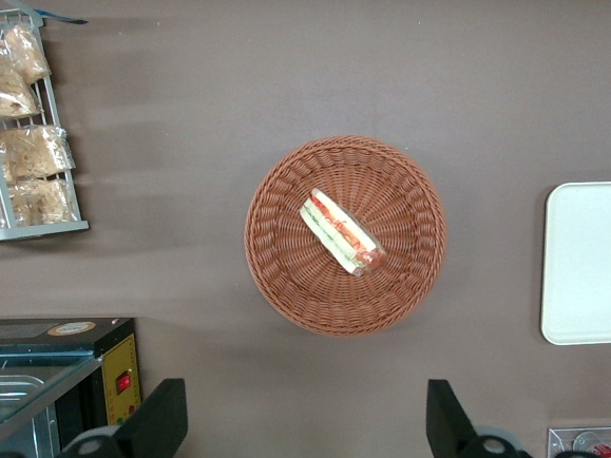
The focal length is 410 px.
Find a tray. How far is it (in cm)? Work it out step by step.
Position in the image: (608, 291)
Endpoints: (608, 183), (608, 342)
Size in the image = 342 - 183 = 159 px
Physical size ≈ 25.4 cm
Depth = focal length * physical size / size in the image = 410 * 25.4 / 159 = 65.5 cm
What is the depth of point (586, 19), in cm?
58.5
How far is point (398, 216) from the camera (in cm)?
60.4
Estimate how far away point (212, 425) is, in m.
0.67
